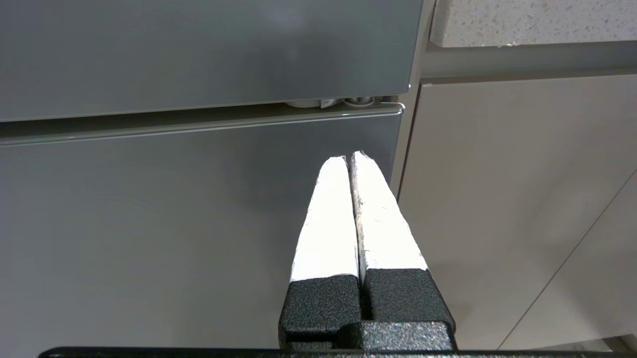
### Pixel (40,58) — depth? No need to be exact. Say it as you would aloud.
one hundred fifty millimetres

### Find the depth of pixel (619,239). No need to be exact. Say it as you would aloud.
five hundred sixteen millimetres

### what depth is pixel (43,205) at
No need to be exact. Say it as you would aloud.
one hundred ninety millimetres

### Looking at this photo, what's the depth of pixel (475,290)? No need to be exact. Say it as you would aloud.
five hundred forty-seven millimetres

